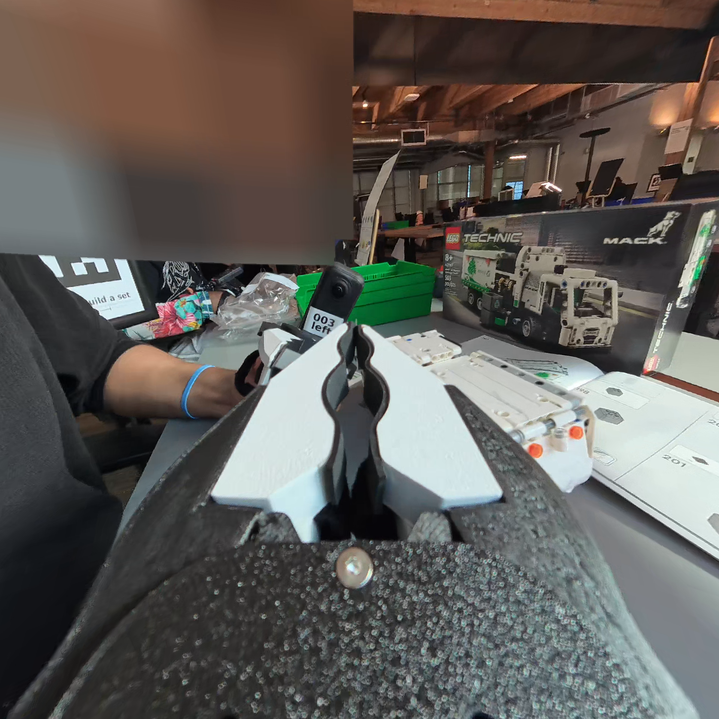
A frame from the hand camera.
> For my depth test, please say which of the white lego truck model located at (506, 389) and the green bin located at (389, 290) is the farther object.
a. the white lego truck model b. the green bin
b
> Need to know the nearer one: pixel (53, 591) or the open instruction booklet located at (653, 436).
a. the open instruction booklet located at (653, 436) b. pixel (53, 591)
b
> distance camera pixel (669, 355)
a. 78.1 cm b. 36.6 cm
b
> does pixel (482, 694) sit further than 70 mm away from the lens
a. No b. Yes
a
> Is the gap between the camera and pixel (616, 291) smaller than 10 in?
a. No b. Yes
a
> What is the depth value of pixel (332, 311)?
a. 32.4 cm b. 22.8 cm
a
